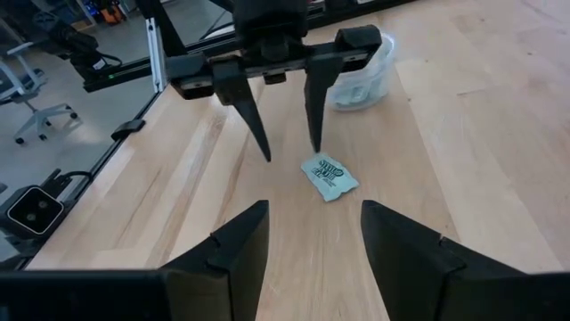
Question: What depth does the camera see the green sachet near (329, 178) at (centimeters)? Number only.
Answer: 27.1

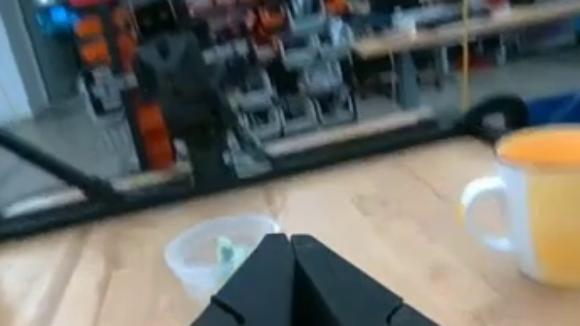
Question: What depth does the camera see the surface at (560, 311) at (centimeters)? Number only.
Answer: 40.5

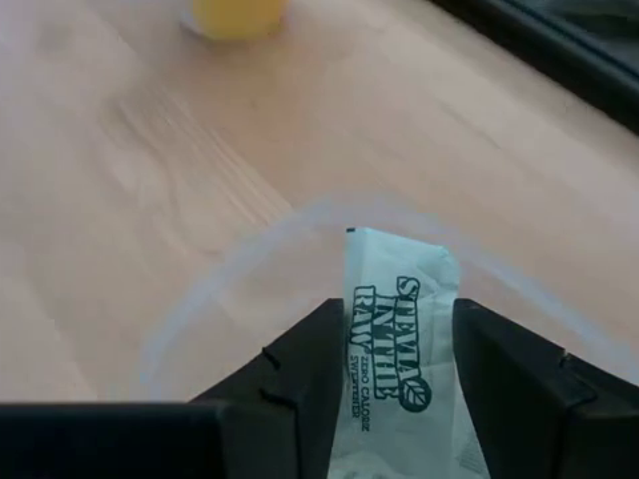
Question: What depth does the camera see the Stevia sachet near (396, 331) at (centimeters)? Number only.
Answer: 11.3

